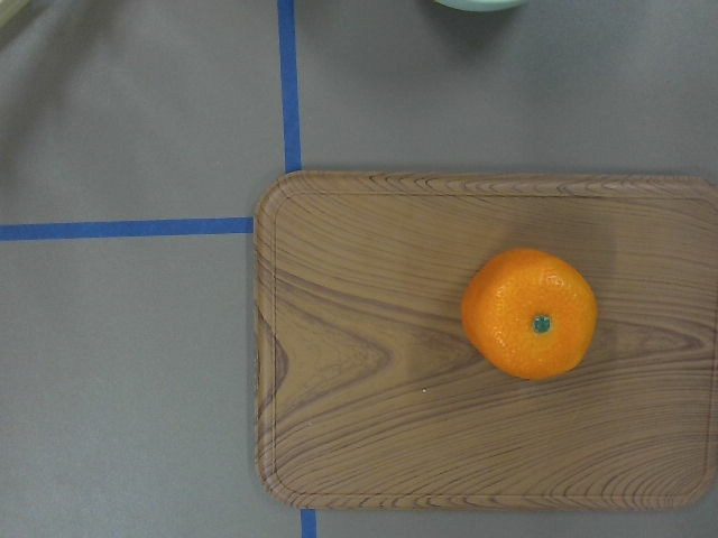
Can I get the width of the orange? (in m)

around 0.072 m

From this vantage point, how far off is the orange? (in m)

around 0.278 m

